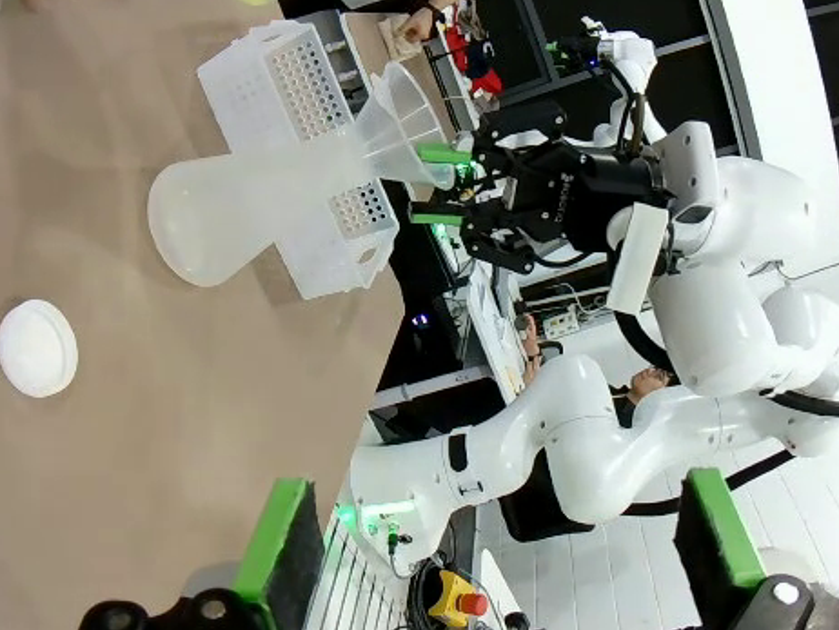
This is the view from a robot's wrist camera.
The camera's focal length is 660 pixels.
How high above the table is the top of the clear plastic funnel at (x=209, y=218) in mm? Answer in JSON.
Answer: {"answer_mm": 158}
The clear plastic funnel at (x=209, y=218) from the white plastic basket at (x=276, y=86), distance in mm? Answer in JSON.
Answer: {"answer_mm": 186}
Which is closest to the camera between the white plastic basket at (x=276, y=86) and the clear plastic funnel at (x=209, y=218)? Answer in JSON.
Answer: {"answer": "clear plastic funnel"}
